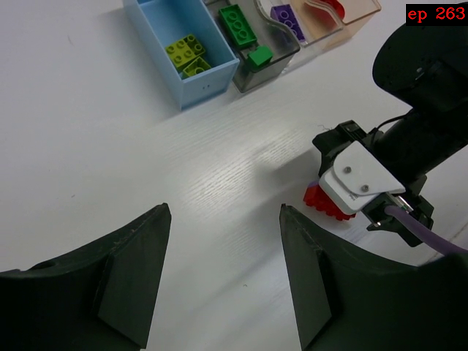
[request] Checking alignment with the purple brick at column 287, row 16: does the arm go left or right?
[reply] Right, as far as I can tell.
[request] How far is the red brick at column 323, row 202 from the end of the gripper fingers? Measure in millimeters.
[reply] That's about 264mm.
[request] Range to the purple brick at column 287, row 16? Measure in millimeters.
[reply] About 426mm.
